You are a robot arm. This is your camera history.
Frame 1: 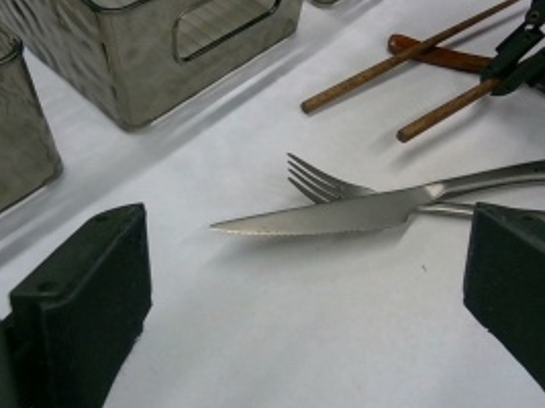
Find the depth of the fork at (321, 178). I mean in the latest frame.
The camera is 0.238 m from the fork at (321, 178).
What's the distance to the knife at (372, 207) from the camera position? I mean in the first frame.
Close to 0.226 m.
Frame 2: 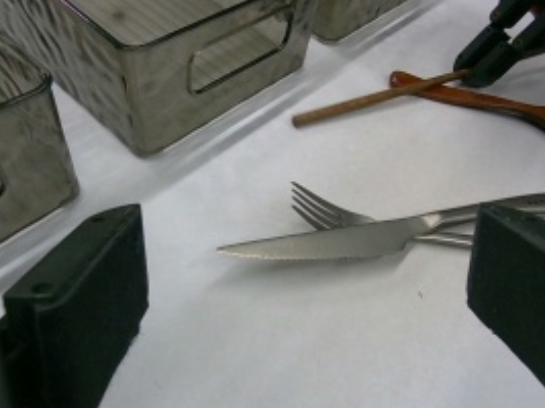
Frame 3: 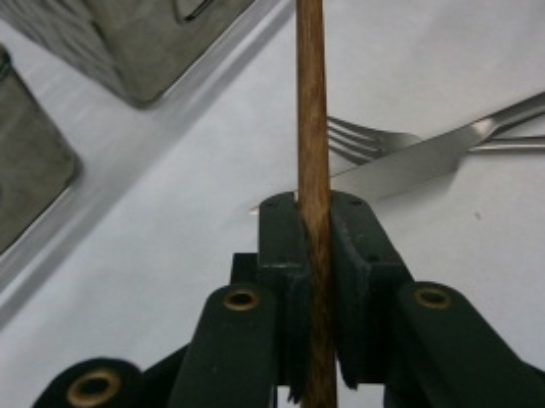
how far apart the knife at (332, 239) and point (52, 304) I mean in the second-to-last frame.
Somewhere around 0.176 m.
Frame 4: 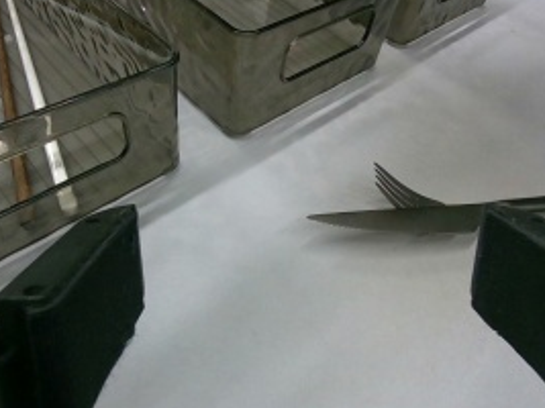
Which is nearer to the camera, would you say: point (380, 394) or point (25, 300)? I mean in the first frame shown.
Going with point (25, 300).
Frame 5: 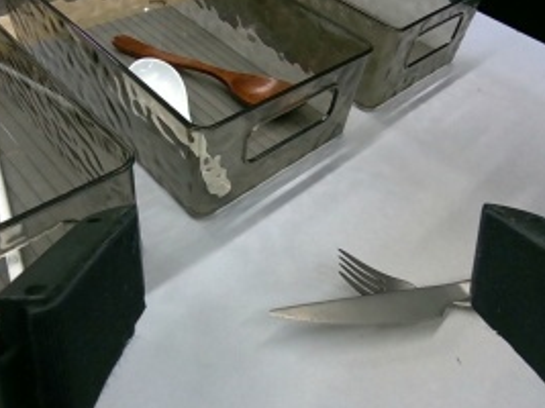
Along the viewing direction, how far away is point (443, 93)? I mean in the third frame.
It's roughly 0.234 m from the lens.
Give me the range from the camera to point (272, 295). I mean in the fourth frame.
Maybe 0.223 m.
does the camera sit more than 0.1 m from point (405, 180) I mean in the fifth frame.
yes
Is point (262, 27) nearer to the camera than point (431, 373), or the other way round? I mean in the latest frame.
That would be point (431, 373).
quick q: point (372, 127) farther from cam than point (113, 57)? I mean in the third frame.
yes
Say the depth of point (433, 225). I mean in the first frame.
About 0.238 m from the camera.
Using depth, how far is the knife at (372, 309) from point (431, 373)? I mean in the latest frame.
I get 0.046 m.
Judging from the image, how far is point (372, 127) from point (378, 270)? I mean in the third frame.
0.162 m or so.
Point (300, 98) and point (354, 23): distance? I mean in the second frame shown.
It comes to 0.096 m.
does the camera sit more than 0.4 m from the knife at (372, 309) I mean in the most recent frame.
no
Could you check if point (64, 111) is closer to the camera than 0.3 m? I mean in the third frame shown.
yes
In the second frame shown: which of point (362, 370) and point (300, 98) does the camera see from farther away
It would be point (300, 98).
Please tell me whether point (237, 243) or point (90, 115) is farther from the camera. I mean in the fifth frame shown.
Point (237, 243) is deeper.
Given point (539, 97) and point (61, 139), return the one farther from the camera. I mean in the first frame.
I'd go with point (539, 97).
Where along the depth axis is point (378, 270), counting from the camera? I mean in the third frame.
Depth: 0.075 m.
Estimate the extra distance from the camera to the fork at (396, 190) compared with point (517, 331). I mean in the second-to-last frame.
Close to 0.182 m.
